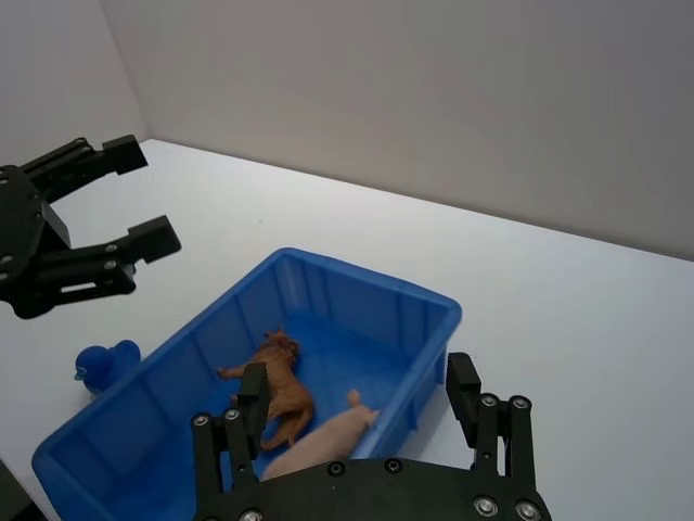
Q: Range to the point at x=91, y=290 in mm?
A: The camera is 191 millimetres from the point at x=91, y=290.
Q: How far away does the blue rubber duck at x=105, y=364 sit from the point where this was shot in mm?
A: Maybe 354 millimetres.
Q: From the camera, how far is the box at x=369, y=277 in mm?
A: It's about 346 millimetres away.
Q: Work out how far the point at x=676, y=47 is from the camera's viewpoint. Measure in mm.
A: Close to 341 millimetres.
Q: Under 200 millimetres from the camera, the point at x=274, y=367?
A: No
